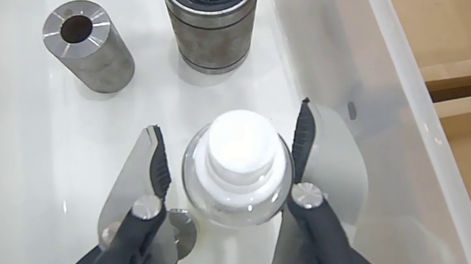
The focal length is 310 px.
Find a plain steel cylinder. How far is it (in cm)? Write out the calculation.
Position in the image: (87, 48)
Opposite edges: (69, 68), (113, 25)
Span in pixels = √((113 - 69)² + (68 - 25)²) = 62 px
Actual span ≈ 3.6 cm
Depth = focal length · actual span / span in pixels = 310 · 3.6 / 62 = 18.0 cm
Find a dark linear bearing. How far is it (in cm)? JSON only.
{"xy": [211, 7], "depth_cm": 15.3}
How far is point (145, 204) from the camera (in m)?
0.089
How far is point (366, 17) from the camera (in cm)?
13.1
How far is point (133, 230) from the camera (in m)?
0.081
